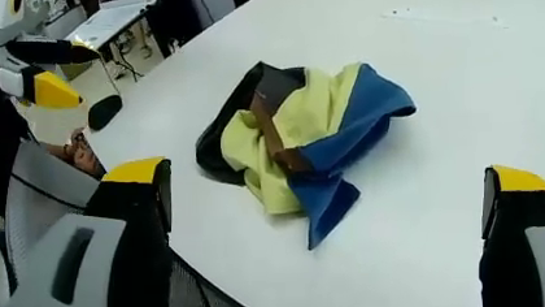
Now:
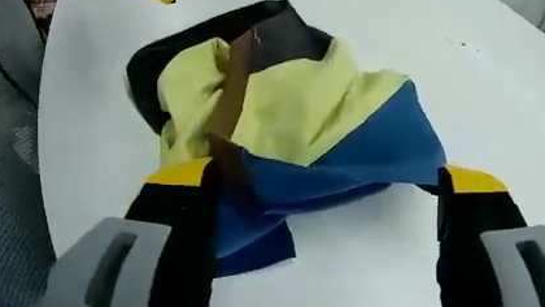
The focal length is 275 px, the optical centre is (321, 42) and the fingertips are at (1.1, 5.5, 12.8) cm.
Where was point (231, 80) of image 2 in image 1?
[264, 127]
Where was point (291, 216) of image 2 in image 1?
[344, 172]
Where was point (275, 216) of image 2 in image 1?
[336, 176]
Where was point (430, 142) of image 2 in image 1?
[393, 89]
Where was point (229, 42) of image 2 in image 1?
[247, 108]
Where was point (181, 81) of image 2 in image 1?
[236, 146]
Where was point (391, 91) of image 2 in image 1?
[354, 77]
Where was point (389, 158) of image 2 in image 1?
[376, 106]
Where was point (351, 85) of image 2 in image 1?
[330, 87]
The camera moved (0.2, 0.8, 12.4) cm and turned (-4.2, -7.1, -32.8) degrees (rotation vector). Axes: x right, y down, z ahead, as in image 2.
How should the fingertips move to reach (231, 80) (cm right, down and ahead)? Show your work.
Same point in image 1: (264, 127)
Lens distortion: too large to triangulate
Estimated depth ≈ 21.0 cm
Right of the camera ≈ -7.2 cm
Down from the camera ≈ 3.0 cm
Offset = (right, down, depth) − fingertips = (-7.2, 3.0, 21.0) − (1.1, 5.5, 12.8) = (-8.3, -2.5, 8.2) cm
If I closed now, would that point be between the fingertips? no
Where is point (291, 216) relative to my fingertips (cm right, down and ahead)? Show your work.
Same point in image 1: (344, 172)
Lens distortion: too large to triangulate
Estimated depth ≈ 16.1 cm
Right of the camera ≈ -2.1 cm
Down from the camera ≈ 12.0 cm
Offset = (right, down, depth) − fingertips = (-2.1, 12.0, 16.1) − (1.1, 5.5, 12.8) = (-3.2, 6.5, 3.3) cm
If I closed now, would that point be between the fingertips? no
